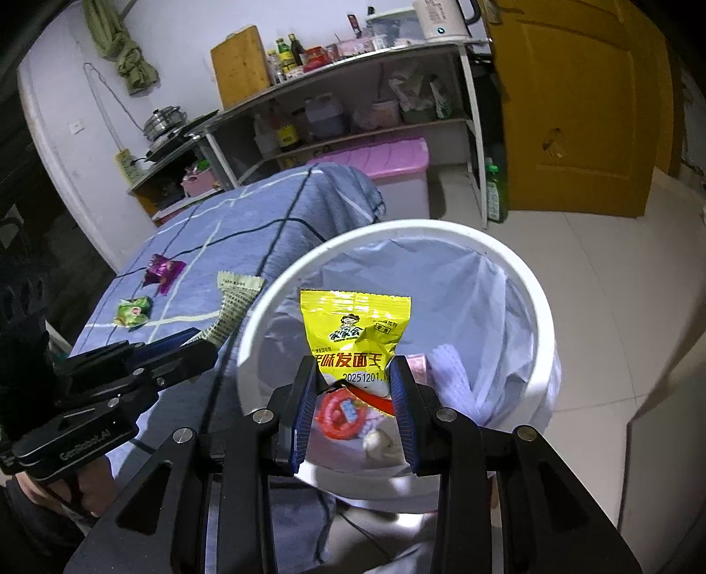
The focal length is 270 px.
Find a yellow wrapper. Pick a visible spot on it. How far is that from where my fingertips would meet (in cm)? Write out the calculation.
Where the fingertips would meet: at (353, 372), depth ≈ 12.9 cm
Yellow wrapper: at (354, 331), depth ≈ 11.7 cm
Forward = object depth − fingertip depth = 11.7 − 12.9 = -1.2 cm
Right of the fingertips ≈ 0.0 cm
Down from the fingertips ≈ -2.2 cm
Distance = √(forward² + right² + down²) = √((-1.2)² + 0.0² + (-2.2)²) = 2.5 cm
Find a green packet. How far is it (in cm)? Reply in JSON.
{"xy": [133, 311], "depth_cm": 30.0}
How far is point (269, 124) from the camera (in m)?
1.073
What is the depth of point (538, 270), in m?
0.759
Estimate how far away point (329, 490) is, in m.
0.120
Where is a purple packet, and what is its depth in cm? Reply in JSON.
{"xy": [163, 270], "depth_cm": 33.8}
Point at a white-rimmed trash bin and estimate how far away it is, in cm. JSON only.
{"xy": [476, 297], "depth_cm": 23.5}
